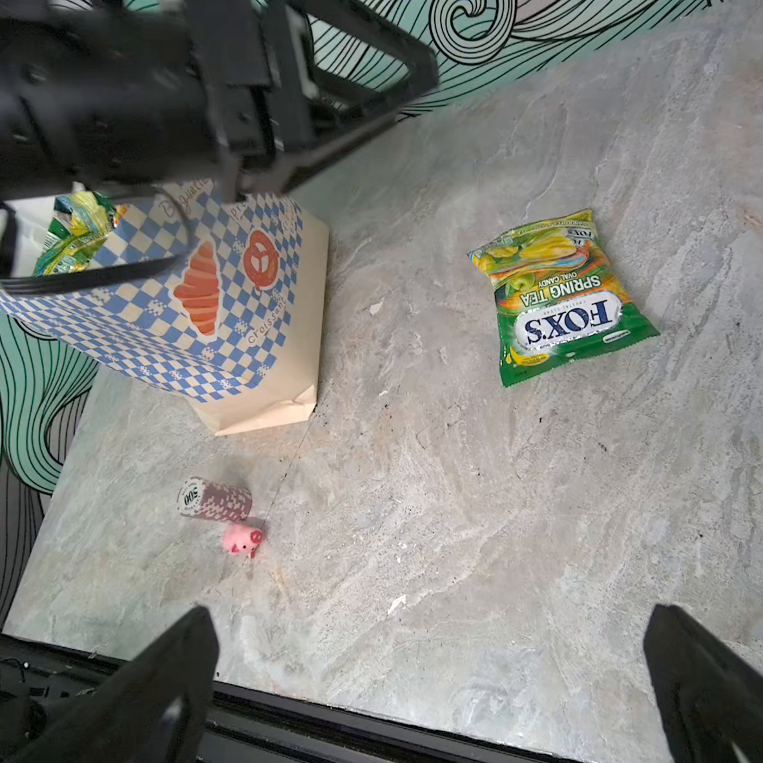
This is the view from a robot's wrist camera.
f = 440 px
Query: Is the statement 'the pink pig seen at column 241, row 537 is to the left of the gripper, as the camera sees it' true or false?
(A) false
(B) true
Result: B
Query: If the gripper's lateral error is its position minus the pink pig seen at column 241, row 537's, with rightward positive in the camera view, is that error positive or negative?
(A) negative
(B) positive
Result: B
Query: After turning the picture upside down, would the pink pig seen at column 241, row 537 end up nearer the bottom edge than the crinkly green-yellow plastic candy pouch seen at column 569, row 316?
(A) yes
(B) no
Result: B
Query: For the crinkly green-yellow plastic candy pouch seen at column 569, row 316 to be kept by the crop, which half of the frame should be trimmed off, left or right?
(A) left
(B) right
Result: A
Query: With y measured upward from the image's bottom edge, which of the pink pig seen at column 241, row 537 or the crinkly green-yellow plastic candy pouch seen at column 569, row 316 comes first when sorting by y descending?
(A) the pink pig
(B) the crinkly green-yellow plastic candy pouch
Result: B
